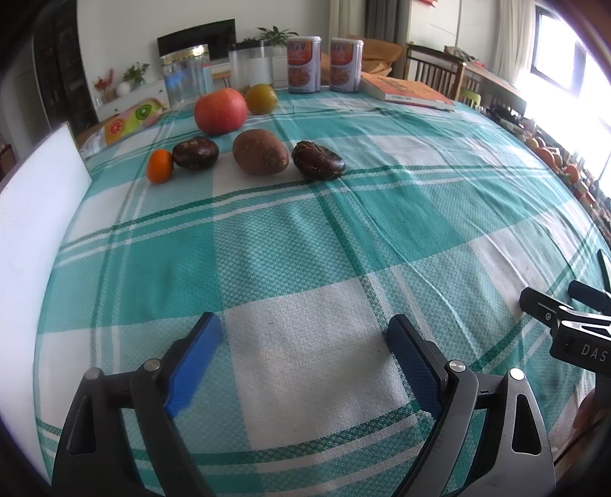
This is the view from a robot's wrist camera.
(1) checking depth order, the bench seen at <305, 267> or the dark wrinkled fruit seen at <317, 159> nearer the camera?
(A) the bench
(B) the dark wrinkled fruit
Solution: (A)
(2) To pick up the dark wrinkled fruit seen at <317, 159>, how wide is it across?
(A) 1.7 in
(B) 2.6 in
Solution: (A)
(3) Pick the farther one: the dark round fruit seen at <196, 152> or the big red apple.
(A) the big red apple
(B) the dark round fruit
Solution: (A)
